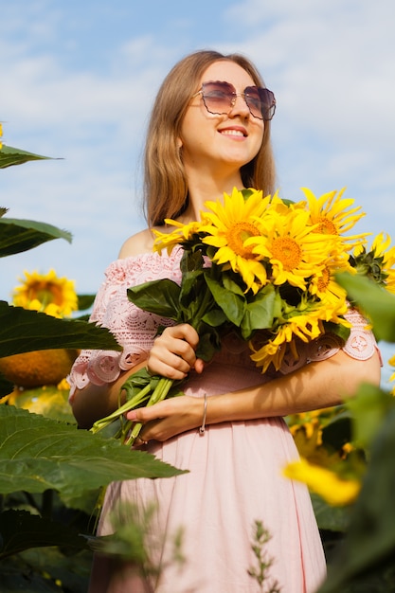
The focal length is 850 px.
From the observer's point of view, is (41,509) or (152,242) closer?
(152,242)

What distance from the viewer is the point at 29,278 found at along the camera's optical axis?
9.98ft

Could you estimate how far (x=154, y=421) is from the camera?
171 centimetres

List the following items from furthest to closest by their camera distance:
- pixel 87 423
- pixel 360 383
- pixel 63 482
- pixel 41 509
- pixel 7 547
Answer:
pixel 41 509 > pixel 87 423 > pixel 7 547 > pixel 63 482 > pixel 360 383

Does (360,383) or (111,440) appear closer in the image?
(360,383)

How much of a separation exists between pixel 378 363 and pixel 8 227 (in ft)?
2.81

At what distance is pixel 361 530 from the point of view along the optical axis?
0.30 meters

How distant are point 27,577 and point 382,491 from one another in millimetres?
1907

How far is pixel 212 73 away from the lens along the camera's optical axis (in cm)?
226

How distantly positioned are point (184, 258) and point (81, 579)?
45.9 inches

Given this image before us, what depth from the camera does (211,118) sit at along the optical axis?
214cm

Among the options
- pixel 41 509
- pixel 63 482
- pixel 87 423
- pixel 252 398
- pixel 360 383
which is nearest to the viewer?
pixel 360 383

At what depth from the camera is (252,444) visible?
177 cm

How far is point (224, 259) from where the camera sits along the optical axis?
153 centimetres

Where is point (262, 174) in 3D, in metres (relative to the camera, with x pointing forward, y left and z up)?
(2.38, -0.18, 0.34)

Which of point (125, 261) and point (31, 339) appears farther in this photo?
point (125, 261)

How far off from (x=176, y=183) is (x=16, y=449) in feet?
3.74

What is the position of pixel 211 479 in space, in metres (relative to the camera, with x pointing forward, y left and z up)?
(1.72, -0.03, -0.37)

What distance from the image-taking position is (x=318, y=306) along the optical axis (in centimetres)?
155

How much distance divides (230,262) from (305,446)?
5.68 ft

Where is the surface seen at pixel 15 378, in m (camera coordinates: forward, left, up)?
(2.63, 0.56, -0.25)

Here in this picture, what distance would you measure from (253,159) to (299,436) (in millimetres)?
1254

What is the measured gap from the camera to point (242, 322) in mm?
1550
